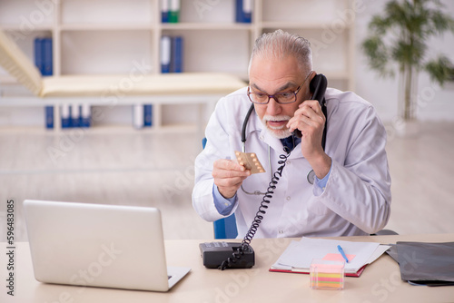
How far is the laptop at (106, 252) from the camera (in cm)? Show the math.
Edge pixels: (31, 259), (190, 269)
True size: about 31.7 cm
Size in the image = sqrt((190 - 31)^2 + (269 - 259)^2) = 159 px
Focal length: about 680 px
Distance from the camera = focal length * true size / size in the image = 680 * 31.7 / 159 = 135.6 cm
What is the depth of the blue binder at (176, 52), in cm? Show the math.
Edge pixels: (177, 36), (176, 72)
True size: about 33.6 cm
Size in the image = sqrt((177 - 176)^2 + (72 - 36)^2) = 36 px
Distance from the camera = focal length * true size / size in the image = 680 * 33.6 / 36 = 634.7 cm
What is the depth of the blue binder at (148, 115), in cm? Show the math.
Edge pixels: (148, 104), (148, 126)
True size: about 20.7 cm
Size in the image = 126 - 104 = 22 px
Distance from the camera = focal length * true size / size in the image = 680 * 20.7 / 22 = 639.8 cm
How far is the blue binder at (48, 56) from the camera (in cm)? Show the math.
Edge pixels: (47, 37), (47, 75)
True size: about 34.3 cm
Size in the image = 75 - 37 = 38 px
Distance from the camera = focal length * true size / size in the image = 680 * 34.3 / 38 = 613.8 cm
